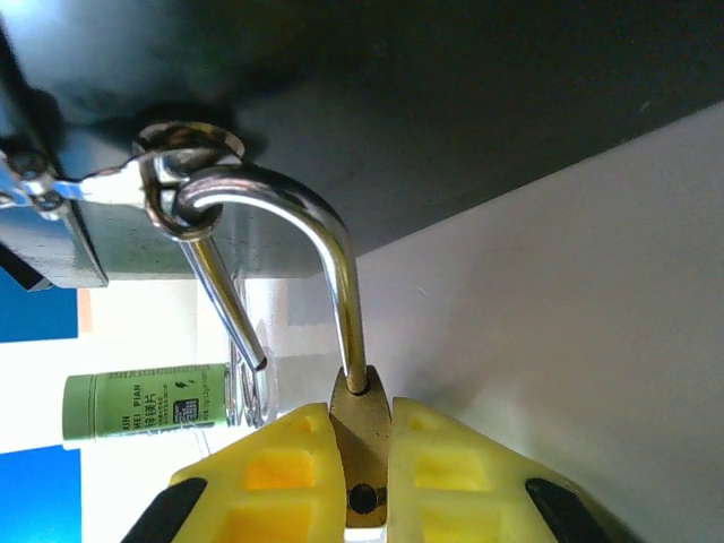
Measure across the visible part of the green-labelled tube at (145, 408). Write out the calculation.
Real span ~ 4.4 cm
Edges: (142, 370), (148, 432)
Span in pixels = sqrt((148 - 142)**2 + (432 - 370)**2) = 62 px
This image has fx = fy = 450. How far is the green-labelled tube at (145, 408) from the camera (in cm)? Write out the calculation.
Distance = focal length * real span / span in pixels = 450 * 4.4 / 62 = 31.9 cm
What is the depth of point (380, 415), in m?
0.085
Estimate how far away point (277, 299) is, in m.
0.221
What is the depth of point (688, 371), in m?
0.055
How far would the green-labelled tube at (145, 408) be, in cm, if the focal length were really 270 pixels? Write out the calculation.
Distance = focal length * real span / span in pixels = 270 * 4.4 / 62 = 19.2 cm
